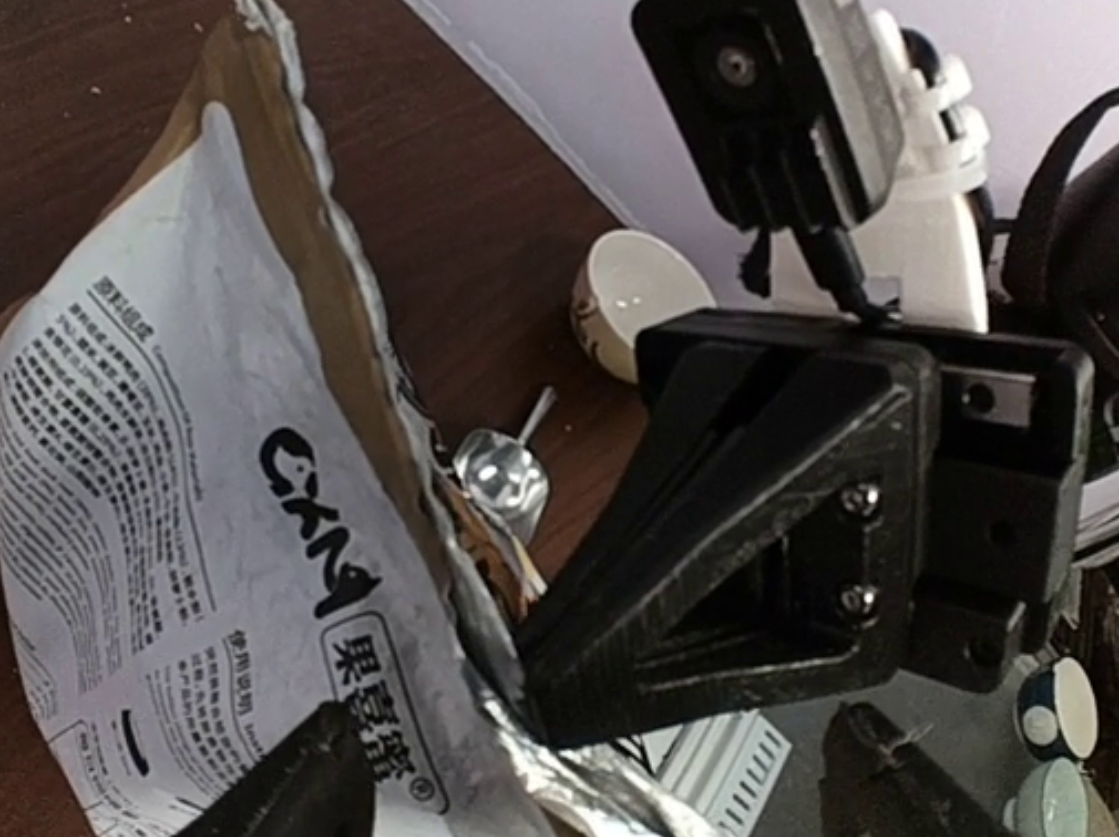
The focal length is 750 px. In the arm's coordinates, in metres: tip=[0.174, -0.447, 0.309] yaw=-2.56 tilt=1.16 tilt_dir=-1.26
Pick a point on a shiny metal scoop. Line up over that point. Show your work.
Shiny metal scoop: at (499, 472)
Where the gripper would land: (557, 754)
Error right in the picture ≈ 0.090 m (measured in the arm's xy plane; from this camera angle, the point appears left of the landing spot)
Error up in the picture ≈ 0.188 m
Picture right, in the arm's axes = (cos(yaw), sin(yaw)) = (cos(-2.56), sin(-2.56)) = (-0.836, -0.549)
Picture up, in the arm's axes = (-sin(yaw), cos(yaw)) = (0.549, -0.836)
Move = error right × picture right + error up × picture up = 0.090 × (-0.836, -0.549) + 0.188 × (0.549, -0.836) = (0.028, -0.207) m
Target = tip + move = (0.174, -0.447) + (0.028, -0.207) = (0.202, -0.654) m
Distance to move = √(0.028² + (-0.207)²) = 0.209 m
Lined up before moving (within 0.02 m)? 0.209 ≥ 0.02, so no
